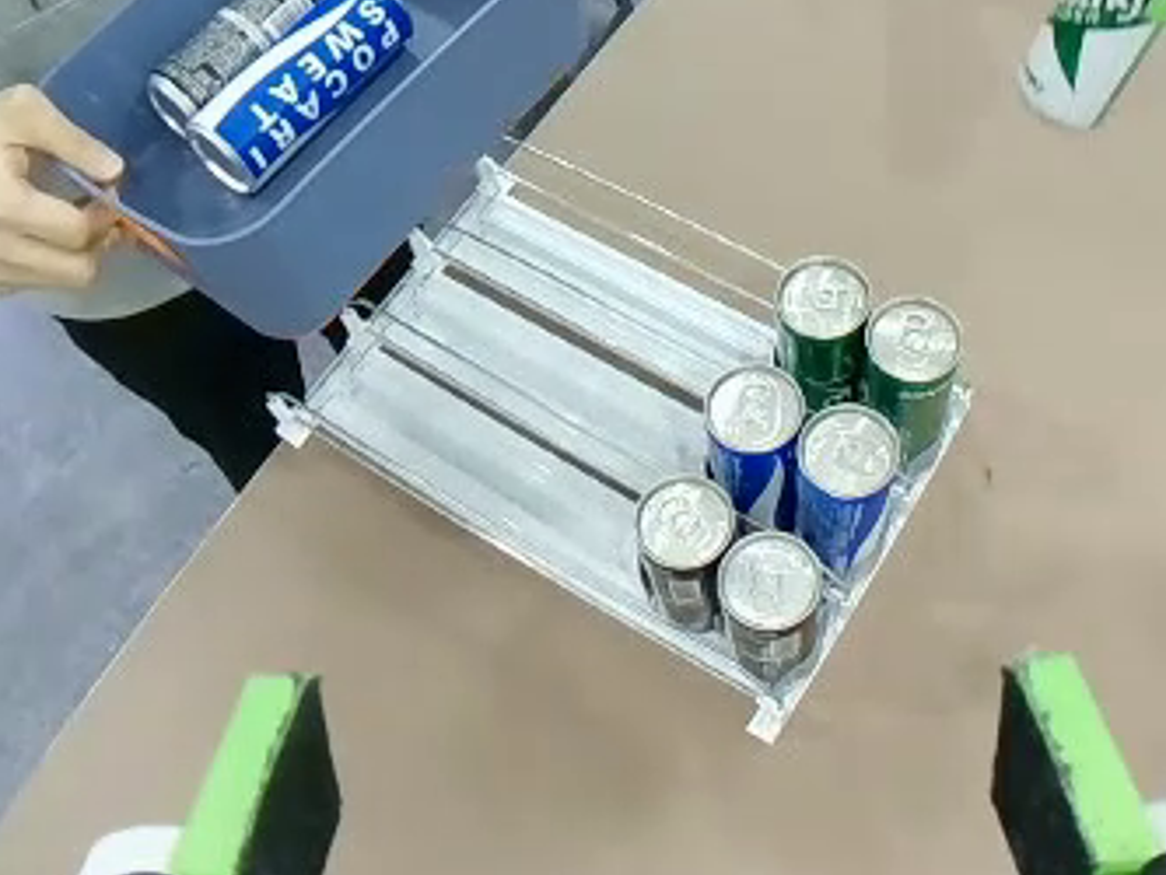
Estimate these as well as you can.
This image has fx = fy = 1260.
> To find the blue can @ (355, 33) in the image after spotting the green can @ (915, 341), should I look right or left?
left
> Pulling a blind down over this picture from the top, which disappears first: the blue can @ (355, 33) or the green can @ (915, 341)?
the blue can
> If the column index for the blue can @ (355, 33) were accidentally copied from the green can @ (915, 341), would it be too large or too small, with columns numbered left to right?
too large
